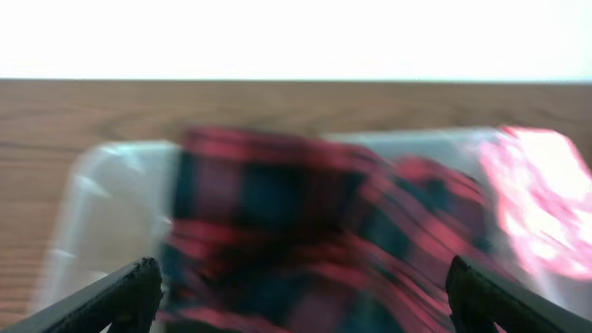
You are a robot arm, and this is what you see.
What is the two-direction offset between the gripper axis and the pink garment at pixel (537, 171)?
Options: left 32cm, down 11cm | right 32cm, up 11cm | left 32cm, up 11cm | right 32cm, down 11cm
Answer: right 32cm, down 11cm
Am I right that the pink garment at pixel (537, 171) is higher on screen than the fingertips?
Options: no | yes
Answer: yes
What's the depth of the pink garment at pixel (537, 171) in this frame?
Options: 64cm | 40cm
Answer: 40cm
